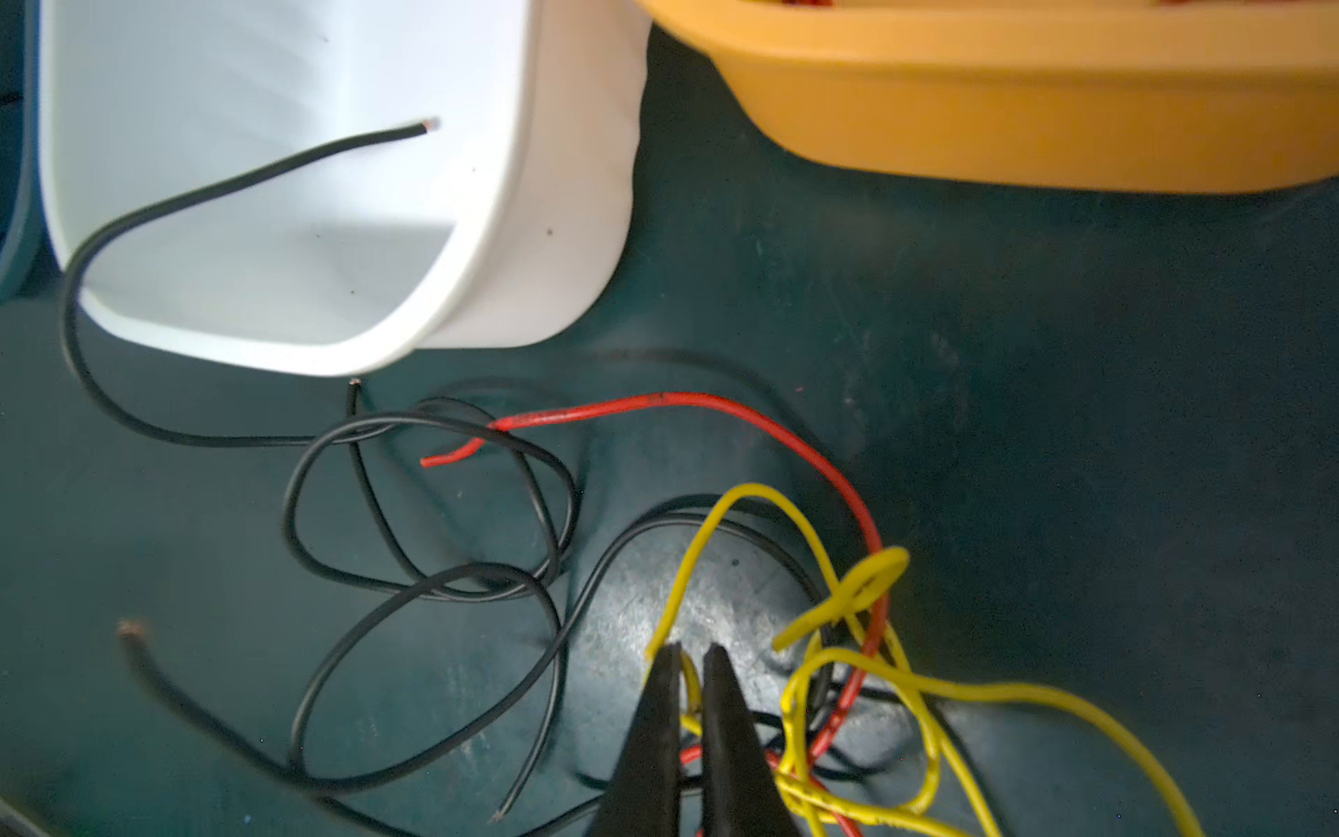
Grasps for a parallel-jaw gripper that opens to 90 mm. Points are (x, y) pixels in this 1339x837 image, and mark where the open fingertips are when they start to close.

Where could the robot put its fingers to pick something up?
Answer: [[414, 553], [440, 632]]

